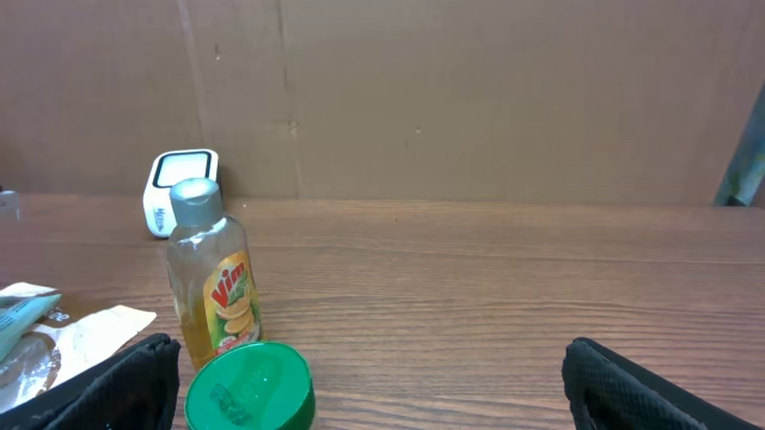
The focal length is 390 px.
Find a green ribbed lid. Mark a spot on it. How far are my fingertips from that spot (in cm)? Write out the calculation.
Where the fingertips would meet: at (378, 355), depth ~ 9.5 cm
Green ribbed lid: at (251, 389), depth ~ 20.7 cm
Ahead = object depth - fingertip depth = 20.7 - 9.5 = 11.2 cm
Right of the fingertips ~ -6.8 cm
Down from the fingertips ~ 6.0 cm
Straight-line distance = sqrt(ahead**2 + right**2 + down**2) = sqrt(11.2**2 + (-6.8)**2 + 6.0**2) = 14.4 cm
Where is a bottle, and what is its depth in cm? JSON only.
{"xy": [208, 256], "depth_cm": 26.2}
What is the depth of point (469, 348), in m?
0.343
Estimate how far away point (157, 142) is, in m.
0.630
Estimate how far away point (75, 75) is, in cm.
59.1
